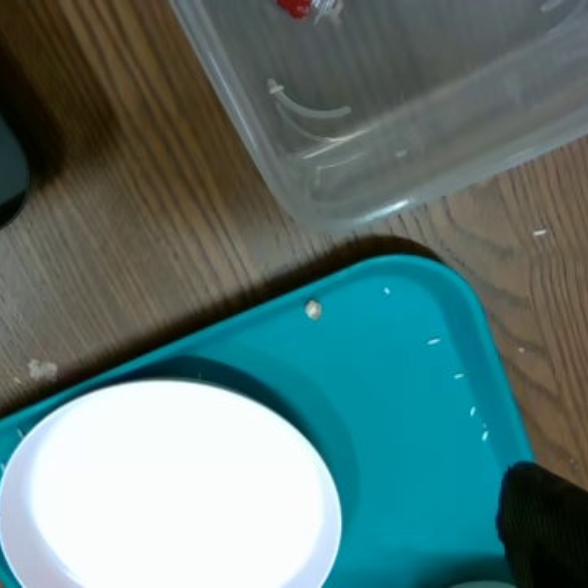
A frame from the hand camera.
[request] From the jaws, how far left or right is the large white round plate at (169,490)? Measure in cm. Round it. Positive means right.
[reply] -4
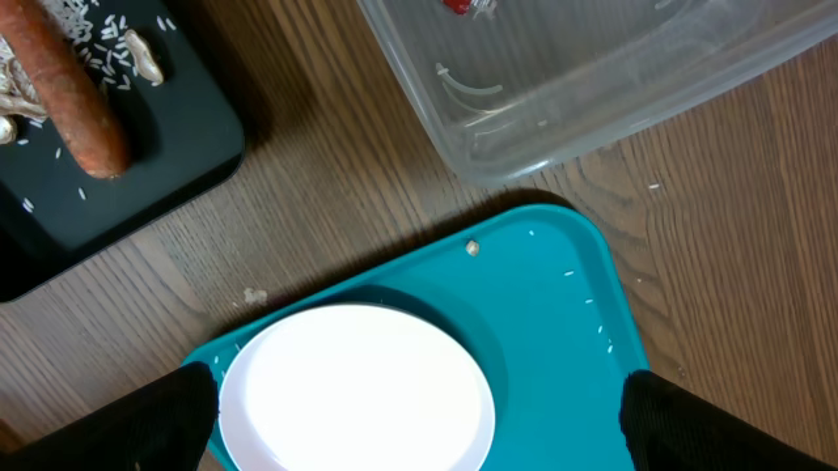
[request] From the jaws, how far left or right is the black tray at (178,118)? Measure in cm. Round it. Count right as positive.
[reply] -14
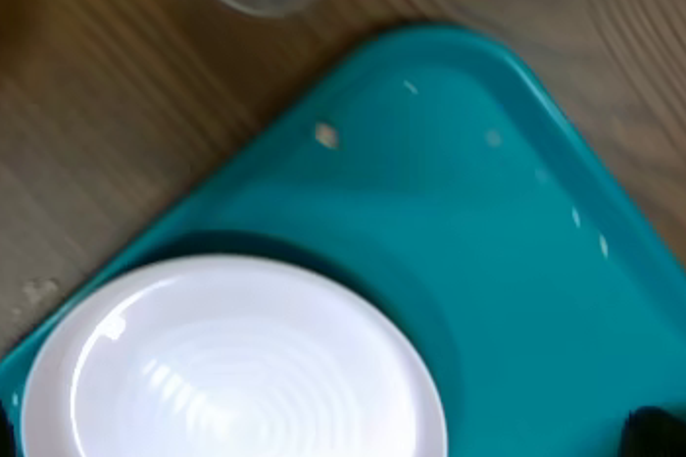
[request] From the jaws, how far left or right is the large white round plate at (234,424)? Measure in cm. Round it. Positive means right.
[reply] -4
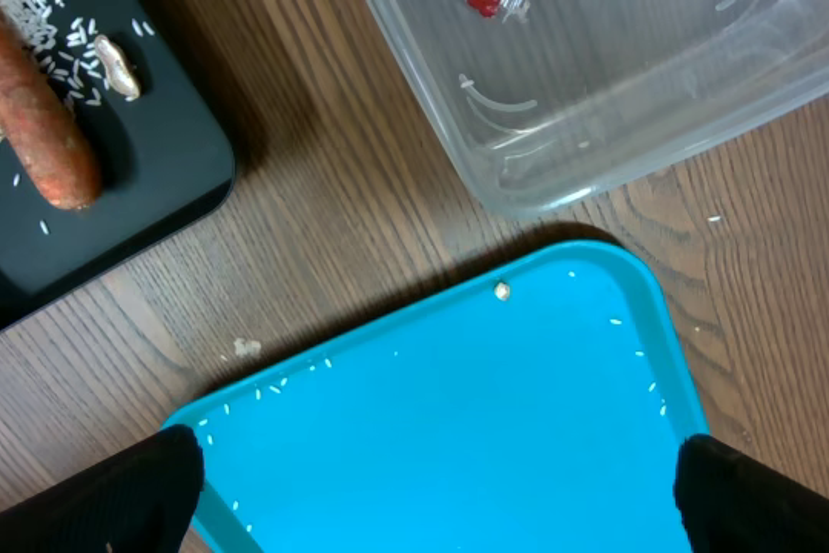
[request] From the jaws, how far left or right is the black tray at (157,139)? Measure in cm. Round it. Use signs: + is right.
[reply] -14
